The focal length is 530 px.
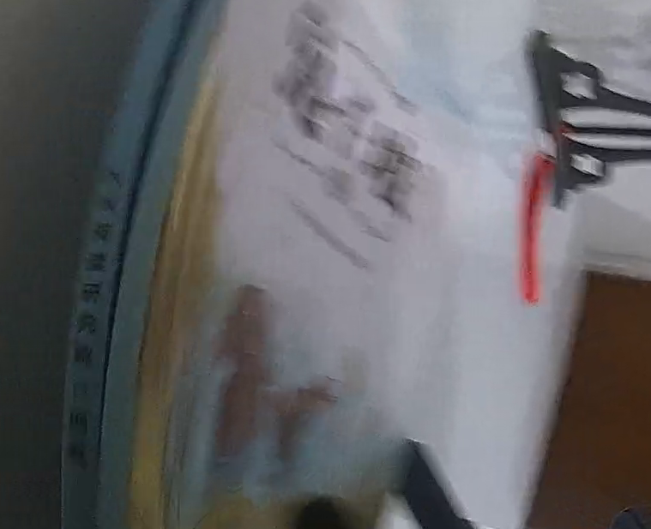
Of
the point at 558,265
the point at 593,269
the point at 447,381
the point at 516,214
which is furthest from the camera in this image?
the point at 593,269

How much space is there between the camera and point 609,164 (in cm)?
38.7

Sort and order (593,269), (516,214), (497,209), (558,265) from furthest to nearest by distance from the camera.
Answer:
(593,269), (558,265), (516,214), (497,209)

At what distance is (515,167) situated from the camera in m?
0.328

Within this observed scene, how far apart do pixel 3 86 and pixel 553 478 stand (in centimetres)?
62.0

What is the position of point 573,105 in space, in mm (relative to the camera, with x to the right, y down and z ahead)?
(184, -130, 362)

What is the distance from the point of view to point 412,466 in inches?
7.45

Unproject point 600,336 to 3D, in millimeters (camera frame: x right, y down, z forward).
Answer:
(348, 83, 600)

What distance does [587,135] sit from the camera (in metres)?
0.379

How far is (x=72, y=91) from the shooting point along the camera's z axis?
0.089m

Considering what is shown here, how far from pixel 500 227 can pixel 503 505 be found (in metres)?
0.263

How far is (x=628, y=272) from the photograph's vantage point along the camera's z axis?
62.9 centimetres

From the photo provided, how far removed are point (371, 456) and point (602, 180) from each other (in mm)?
345

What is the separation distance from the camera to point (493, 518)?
1.275 feet

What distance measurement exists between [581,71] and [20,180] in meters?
0.373

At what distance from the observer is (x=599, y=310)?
24.47 inches

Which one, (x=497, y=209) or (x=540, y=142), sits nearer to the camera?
(x=497, y=209)

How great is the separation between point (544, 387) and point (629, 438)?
0.155 m

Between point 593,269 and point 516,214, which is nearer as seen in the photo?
point 516,214

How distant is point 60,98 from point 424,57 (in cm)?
16.1

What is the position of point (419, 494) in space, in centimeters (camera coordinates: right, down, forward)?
(3.5, 8.7, 18.6)

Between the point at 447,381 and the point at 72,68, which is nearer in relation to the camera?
the point at 72,68

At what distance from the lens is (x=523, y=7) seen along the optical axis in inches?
12.85
